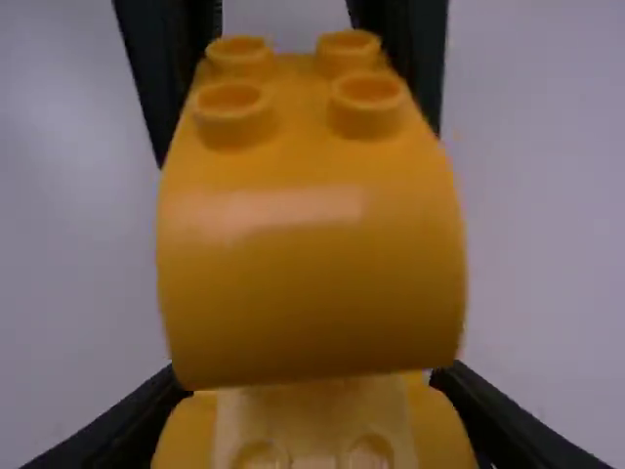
> I need to know: is point (104, 72) nearer the camera than point (303, 63) is? Answer yes or no.
No.
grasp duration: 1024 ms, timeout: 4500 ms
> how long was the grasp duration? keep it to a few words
1024 ms
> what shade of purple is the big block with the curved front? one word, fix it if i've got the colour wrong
orange
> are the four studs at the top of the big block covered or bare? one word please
bare
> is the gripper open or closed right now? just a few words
open, fingers apart
> When you look at this picture and think about how far things are from the camera, which would you say is nearer, the rounded block at (312, 264) or point (458, 63)? Reply in plain English.
Comparing how far the rounded block at (312, 264) and point (458, 63) are from the camera, the nearer is the rounded block at (312, 264).
